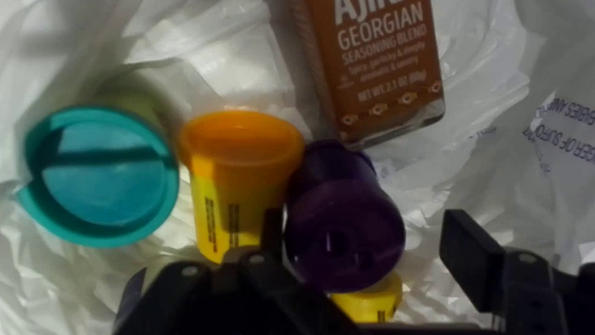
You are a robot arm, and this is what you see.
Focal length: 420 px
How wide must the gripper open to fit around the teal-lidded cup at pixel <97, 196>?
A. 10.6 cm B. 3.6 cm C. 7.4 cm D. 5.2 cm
D. 5.2 cm
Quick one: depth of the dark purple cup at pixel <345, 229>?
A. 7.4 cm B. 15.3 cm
B. 15.3 cm
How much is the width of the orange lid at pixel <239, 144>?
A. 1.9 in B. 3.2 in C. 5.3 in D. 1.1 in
A. 1.9 in
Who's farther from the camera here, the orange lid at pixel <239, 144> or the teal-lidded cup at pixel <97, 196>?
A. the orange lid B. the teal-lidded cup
A. the orange lid
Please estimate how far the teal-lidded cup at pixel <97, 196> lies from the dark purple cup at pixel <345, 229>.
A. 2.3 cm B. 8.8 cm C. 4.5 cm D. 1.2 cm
B. 8.8 cm
